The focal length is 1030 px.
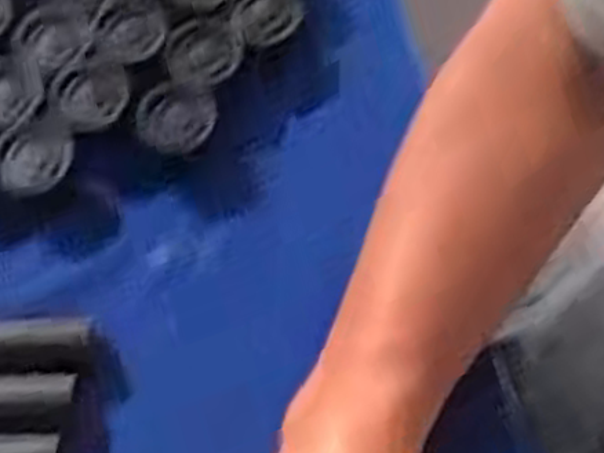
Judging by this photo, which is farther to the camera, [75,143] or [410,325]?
[75,143]

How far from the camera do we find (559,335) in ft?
1.73

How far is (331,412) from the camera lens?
1.263 feet

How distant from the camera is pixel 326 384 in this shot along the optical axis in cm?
39.9

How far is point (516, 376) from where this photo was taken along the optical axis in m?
0.51

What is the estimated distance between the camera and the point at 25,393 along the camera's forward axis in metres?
0.41

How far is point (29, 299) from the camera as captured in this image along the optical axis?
440mm

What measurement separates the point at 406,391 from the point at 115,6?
0.23 metres

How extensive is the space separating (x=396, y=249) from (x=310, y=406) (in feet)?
0.23

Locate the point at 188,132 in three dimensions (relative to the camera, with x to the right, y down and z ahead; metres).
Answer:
(-0.051, -0.042, 0.465)

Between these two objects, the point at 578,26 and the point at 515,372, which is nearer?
the point at 578,26

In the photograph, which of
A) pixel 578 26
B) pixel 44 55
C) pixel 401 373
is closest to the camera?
pixel 401 373

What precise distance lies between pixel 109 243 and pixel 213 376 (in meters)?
0.07

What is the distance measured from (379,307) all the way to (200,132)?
124 millimetres

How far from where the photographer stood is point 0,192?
17.68 inches

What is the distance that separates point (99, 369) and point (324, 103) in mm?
174

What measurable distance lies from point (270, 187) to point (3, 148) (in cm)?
12.6

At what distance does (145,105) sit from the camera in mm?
467

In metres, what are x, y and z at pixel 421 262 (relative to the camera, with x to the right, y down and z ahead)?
(0.045, 0.014, 0.403)

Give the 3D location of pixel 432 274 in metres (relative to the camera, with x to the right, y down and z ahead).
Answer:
(0.049, 0.019, 0.403)

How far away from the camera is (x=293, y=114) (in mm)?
497

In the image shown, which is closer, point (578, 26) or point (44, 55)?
point (578, 26)

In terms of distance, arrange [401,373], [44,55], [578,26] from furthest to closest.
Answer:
[44,55]
[578,26]
[401,373]
